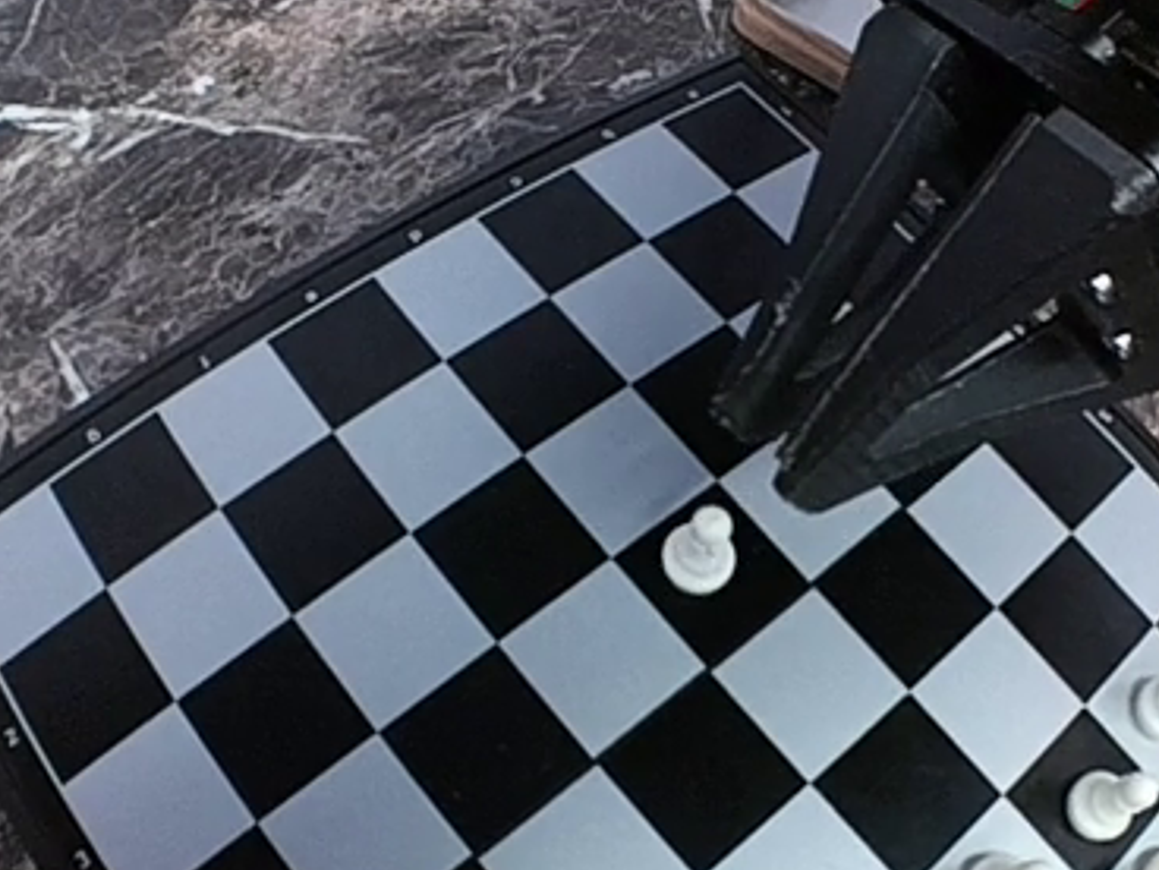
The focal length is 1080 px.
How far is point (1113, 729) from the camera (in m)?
0.24
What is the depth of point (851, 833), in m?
0.22
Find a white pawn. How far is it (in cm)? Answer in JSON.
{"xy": [700, 556], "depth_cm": 23.6}
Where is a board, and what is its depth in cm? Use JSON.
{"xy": [385, 773], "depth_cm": 20.7}
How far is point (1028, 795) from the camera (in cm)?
23.0
